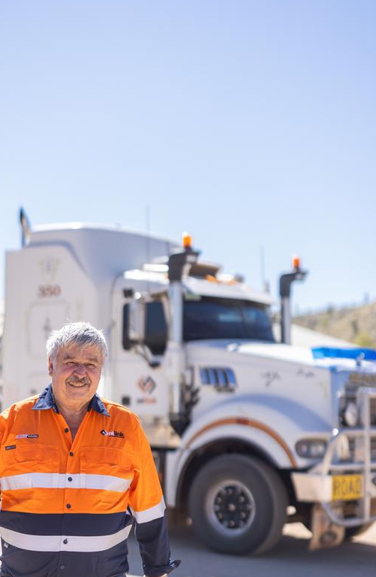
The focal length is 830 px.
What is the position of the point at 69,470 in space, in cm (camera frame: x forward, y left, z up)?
(284, 41, -63)

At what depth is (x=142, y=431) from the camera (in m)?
3.15

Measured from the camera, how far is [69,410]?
9.89ft

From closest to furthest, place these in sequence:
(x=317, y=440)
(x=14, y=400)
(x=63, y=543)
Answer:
(x=63, y=543) → (x=317, y=440) → (x=14, y=400)

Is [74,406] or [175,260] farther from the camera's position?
[175,260]

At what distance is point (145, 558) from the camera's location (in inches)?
119

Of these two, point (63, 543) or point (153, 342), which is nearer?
point (63, 543)

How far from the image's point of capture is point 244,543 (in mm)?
7672

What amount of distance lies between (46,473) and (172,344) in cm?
551

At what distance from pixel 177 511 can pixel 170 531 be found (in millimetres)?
1020

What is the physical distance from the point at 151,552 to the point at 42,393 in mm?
710

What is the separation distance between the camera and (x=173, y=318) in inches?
329

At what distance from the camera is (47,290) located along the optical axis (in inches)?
369

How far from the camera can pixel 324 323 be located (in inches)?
2932

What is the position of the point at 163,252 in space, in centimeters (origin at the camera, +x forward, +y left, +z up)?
(1020, 31, 44)

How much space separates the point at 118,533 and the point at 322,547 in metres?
5.48

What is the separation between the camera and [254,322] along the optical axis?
9376 millimetres

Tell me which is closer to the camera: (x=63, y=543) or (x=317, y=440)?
(x=63, y=543)

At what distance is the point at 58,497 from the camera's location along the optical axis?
9.25ft

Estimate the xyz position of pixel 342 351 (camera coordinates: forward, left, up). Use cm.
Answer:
(831, -154, -63)

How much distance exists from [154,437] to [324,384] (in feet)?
6.21

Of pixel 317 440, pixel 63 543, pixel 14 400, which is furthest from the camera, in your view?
pixel 14 400

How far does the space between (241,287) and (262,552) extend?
2.98m
